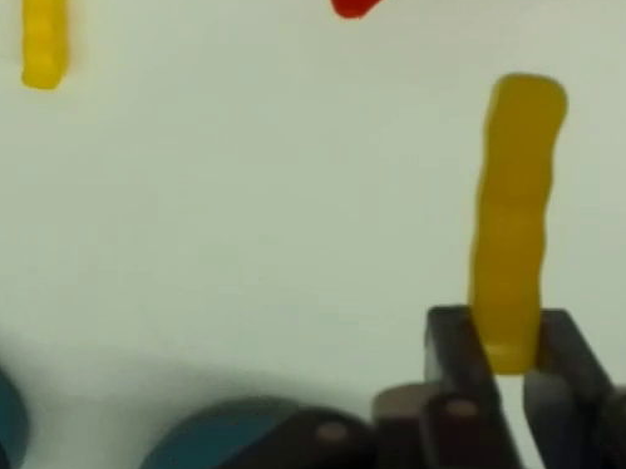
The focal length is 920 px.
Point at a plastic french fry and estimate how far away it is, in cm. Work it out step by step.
Position in the image: (517, 206)
Endpoints: (475, 219), (545, 228)
Apparent span = sqrt((545 - 475)^2 + (228 - 219)^2) = 71 px
Actual span: about 1.2 cm
Depth = focal length * actual span / apparent span = 920 * 1.2 / 71 = 15.5 cm
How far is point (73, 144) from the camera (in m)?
0.31
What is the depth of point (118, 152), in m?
0.31
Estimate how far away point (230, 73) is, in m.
0.29
